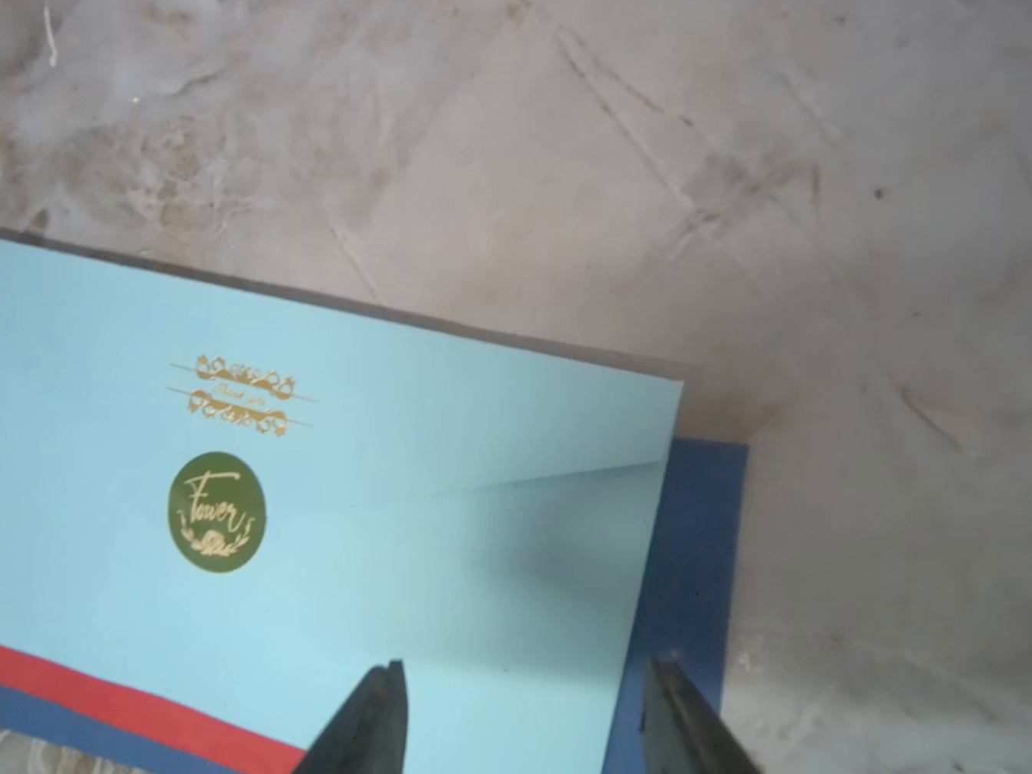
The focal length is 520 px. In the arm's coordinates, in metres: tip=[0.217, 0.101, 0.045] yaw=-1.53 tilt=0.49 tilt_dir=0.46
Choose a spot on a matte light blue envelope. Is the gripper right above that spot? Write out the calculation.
Matte light blue envelope: pixel (355, 576)
Going straight down, the gripper lands at: (556, 612)
Error right in the image ≈ -0.052 m
Error up in the image ≈ 0.005 m
Image right, in the arm's axes = (cos(yaw), sin(yaw)) = (cos(-1.53), sin(-1.53)) = (0.041, -0.999)
Image up, in the arm's axes = (-sin(yaw), cos(yaw)) = (0.999, 0.041)
Move = error right · image right + error up · image up = -0.052 · (0.041, -0.999) + 0.005 · (0.999, 0.041) = (0.003, 0.052) m
New position = tip + move = (0.217, 0.101) + (0.003, 0.052) = (0.220, 0.153) m
Length of the move = √(0.003² + 0.052²) = 0.052 m
Lined up (within 0.02 m)? 0.052 ≥ 0.02, so no
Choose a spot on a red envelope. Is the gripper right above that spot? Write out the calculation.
Red envelope: pixel (31, 668)
Going straight down, the gripper lands at: (556, 612)
Error right in the image ≈ -0.155 m
Error up in the image ≈ -0.028 m
Image right, in the arm's axes = (cos(yaw), sin(yaw)) = (cos(-1.53), sin(-1.53)) = (0.041, -0.999)
Image up, in the arm's axes = (-sin(yaw), cos(yaw)) = (0.999, 0.041)
Move = error right · image right + error up · image up = -0.155 · (0.041, -0.999) + (-0.028) · (0.999, 0.041) = (-0.034, 0.154) m
New position = tip + move = (0.217, 0.101) + (-0.034, 0.154) = (0.183, 0.255) m
Length of the move = √((-0.034)² + 0.154²) = 0.158 m
Lined up (within 0.02 m)? 0.158 ≥ 0.02, so no
